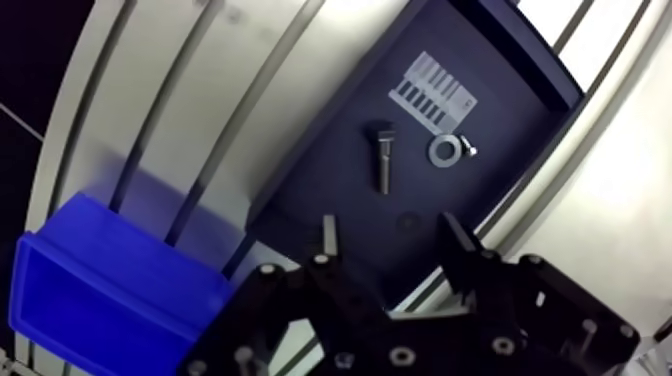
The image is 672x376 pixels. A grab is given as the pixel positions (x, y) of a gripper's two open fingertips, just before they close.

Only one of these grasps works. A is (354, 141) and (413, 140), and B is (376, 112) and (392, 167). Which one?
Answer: A

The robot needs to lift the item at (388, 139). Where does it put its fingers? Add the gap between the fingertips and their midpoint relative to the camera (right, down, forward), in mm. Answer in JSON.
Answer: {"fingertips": [[354, 155], [406, 159]], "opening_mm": 34, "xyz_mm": [37, -22, 240]}

